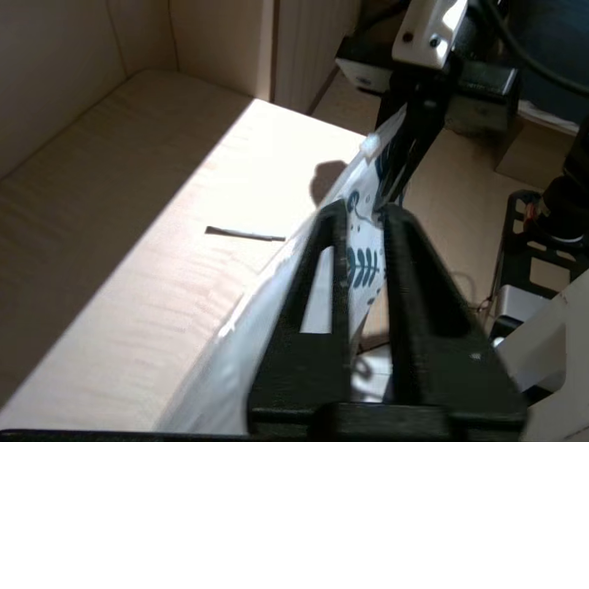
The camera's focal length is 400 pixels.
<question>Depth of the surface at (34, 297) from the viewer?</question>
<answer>As far as I can tell, the surface at (34, 297) is 0.329 metres from the camera.</answer>
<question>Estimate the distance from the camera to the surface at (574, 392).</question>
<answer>The surface at (574, 392) lies at roughly 0.287 metres from the camera.</answer>
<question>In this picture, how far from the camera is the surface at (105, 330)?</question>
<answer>The estimated depth of the surface at (105, 330) from the camera is 0.316 metres.</answer>
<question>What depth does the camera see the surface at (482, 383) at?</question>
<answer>Relative to the camera, the surface at (482, 383) sits at a depth of 0.069 metres.</answer>
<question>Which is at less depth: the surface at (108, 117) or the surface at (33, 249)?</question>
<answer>Of the surface at (108, 117) and the surface at (33, 249), nearest the camera position is the surface at (33, 249).</answer>
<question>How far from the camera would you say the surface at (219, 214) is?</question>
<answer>The surface at (219, 214) is at a depth of 0.392 metres.</answer>
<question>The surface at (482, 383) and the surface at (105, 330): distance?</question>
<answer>The surface at (482, 383) and the surface at (105, 330) are 0.309 metres apart.</answer>
